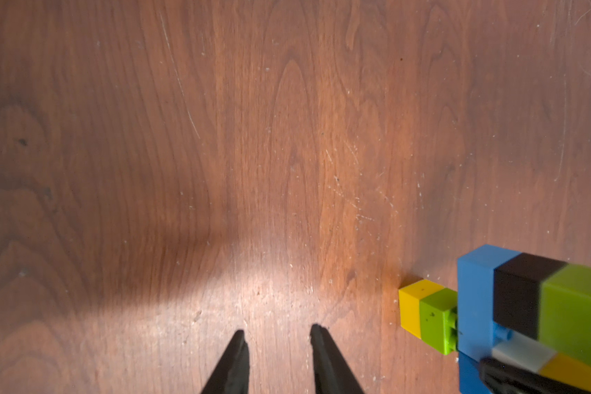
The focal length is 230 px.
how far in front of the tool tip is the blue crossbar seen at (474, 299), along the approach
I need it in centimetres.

4.0

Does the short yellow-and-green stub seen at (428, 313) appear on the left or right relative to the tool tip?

right

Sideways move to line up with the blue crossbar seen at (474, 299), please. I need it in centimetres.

11.8 right

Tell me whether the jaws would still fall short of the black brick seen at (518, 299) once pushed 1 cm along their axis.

Yep

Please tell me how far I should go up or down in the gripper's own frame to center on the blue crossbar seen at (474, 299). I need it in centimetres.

3.0 down

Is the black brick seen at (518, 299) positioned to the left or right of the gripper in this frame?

right

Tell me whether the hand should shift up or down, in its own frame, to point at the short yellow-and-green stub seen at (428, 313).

down

